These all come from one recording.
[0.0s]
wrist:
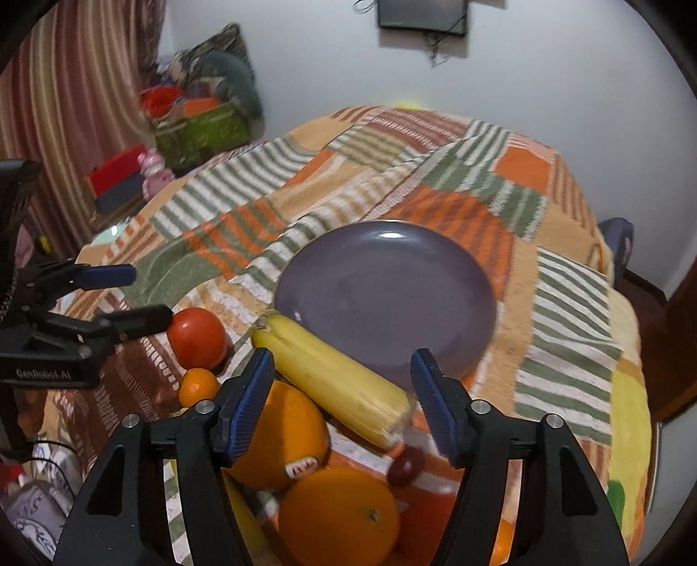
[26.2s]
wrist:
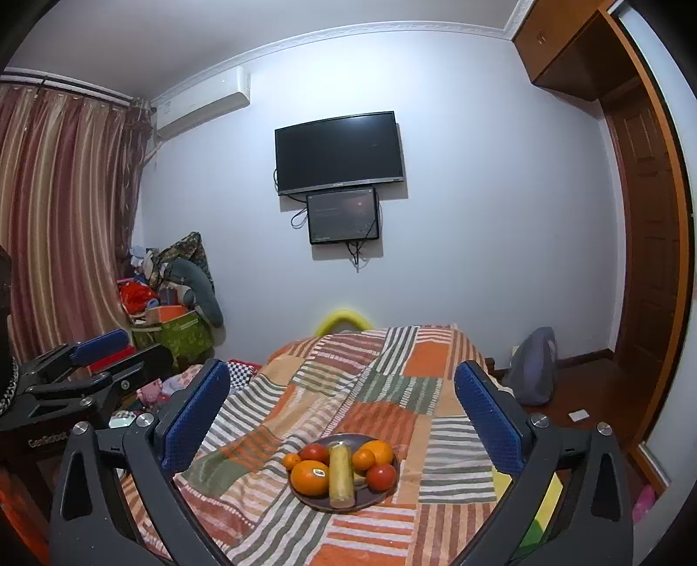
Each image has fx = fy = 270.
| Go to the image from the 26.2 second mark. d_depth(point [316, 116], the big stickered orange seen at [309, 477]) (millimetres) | 1076 |
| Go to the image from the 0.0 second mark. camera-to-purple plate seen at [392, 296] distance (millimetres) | 235 |
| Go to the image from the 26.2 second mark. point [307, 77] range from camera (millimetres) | 1360 |
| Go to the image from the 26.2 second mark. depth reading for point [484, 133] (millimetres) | 1244 |
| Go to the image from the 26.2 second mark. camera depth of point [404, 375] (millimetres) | 686 |
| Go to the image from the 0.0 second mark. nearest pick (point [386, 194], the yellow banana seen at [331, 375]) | yellow banana seen at [331, 375] |
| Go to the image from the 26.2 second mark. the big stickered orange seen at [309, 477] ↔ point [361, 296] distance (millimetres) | 1267 |
